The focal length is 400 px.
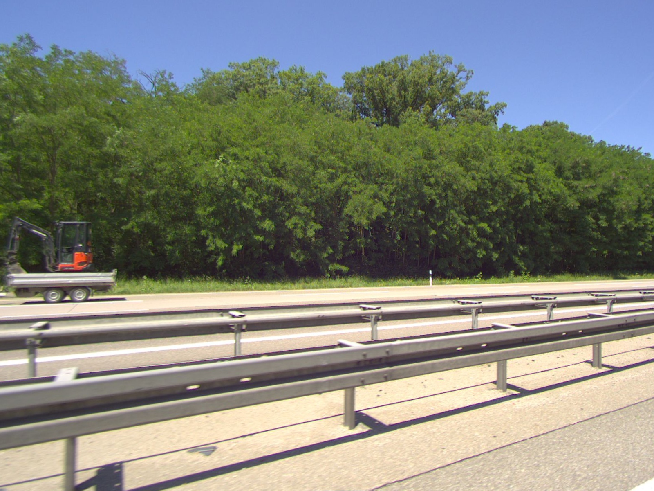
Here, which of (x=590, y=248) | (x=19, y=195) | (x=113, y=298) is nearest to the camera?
(x=113, y=298)

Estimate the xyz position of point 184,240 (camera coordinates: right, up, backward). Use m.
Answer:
(-9.10, 0.27, -26.25)

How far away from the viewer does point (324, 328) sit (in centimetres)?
812

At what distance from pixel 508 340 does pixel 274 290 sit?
17.1m

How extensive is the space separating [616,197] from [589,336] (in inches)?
1762

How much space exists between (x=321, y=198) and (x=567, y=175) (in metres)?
26.0

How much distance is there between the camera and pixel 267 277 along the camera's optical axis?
95.5 ft

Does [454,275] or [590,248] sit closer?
[454,275]

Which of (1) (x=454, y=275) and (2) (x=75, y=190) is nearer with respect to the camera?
(2) (x=75, y=190)

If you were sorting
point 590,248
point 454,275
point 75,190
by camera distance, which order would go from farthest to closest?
point 590,248 > point 454,275 > point 75,190

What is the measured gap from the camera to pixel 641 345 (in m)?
6.49

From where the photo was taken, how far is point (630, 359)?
5511mm

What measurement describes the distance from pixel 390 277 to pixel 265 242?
1063 cm

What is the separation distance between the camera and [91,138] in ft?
78.3

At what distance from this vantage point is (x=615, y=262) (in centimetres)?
4886

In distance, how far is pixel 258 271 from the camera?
31.1m

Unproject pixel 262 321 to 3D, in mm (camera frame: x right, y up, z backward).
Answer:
(-857, -976, -5438)

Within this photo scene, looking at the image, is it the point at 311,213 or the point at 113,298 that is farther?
the point at 311,213

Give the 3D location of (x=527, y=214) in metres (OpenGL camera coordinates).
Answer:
(19.87, 2.99, -38.90)

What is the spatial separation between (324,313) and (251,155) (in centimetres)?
2264

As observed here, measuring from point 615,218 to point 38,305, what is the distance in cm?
4921

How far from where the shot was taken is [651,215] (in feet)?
160

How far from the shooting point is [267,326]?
5.52m
